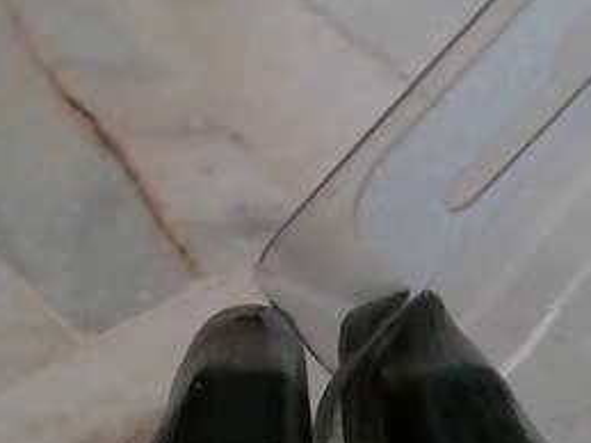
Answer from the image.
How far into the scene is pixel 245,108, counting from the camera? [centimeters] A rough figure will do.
77 cm

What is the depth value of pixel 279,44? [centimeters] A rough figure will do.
78 cm

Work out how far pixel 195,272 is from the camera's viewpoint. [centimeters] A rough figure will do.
74 cm

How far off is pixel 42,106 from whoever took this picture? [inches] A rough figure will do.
32 in

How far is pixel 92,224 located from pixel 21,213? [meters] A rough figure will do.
0.07 m

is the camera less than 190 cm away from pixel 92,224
Yep

